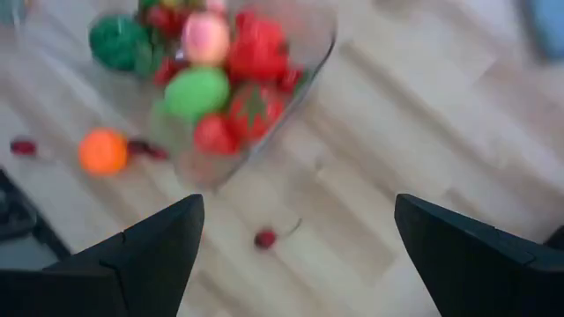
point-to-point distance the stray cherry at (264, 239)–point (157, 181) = 6 inches.
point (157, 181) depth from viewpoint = 13 inches.
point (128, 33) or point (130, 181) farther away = Point (130, 181).
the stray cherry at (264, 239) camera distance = 12 inches.
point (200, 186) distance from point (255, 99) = 5 inches.
